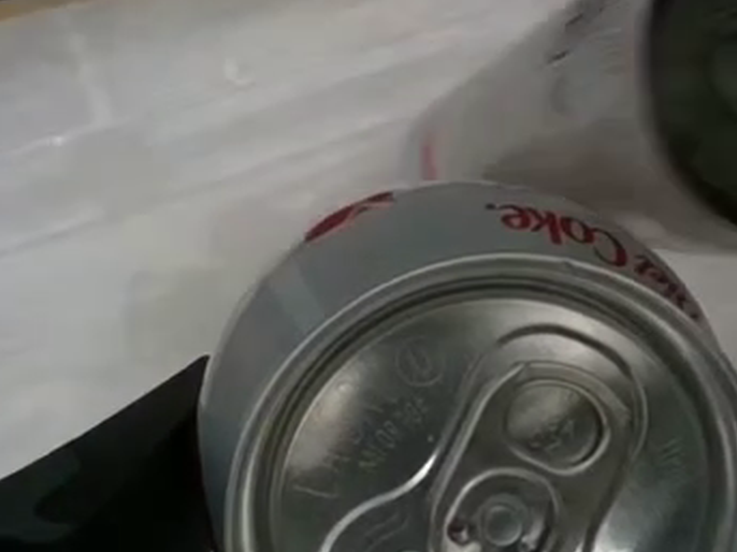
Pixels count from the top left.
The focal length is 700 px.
Q1. The silver Diet Coke can at (478, 441) is it farther from camera than the spot at pixel (246, 172)?
A1. no

Q2. Is the spot at pixel (61, 497) nearer to the camera than the spot at pixel (91, 398), or the other way round?
A2. the spot at pixel (61, 497)

Q3. Tell me if the spot at pixel (112, 9) is nearer to the camera than 4 in.
A3. no

Q4. Estimate the real-world distance between the silver Diet Coke can at (478, 441) and the spot at pixel (91, 398). [inches]
A4. 7.7 in

Q5. The spot at pixel (246, 172) from the spot at pixel (600, 439), distance? [inches]
A5. 7.4 in

Q6. So how far away from us is the spot at pixel (622, 327) in this picture? [inches]
A6. 2.8 in

Q7. Tell me the distance from the viewpoint to the spot at pixel (600, 439). [inches]
A7. 2.9 in

Q8. Range to the spot at pixel (727, 516)? [inches]
A8. 2.8 in

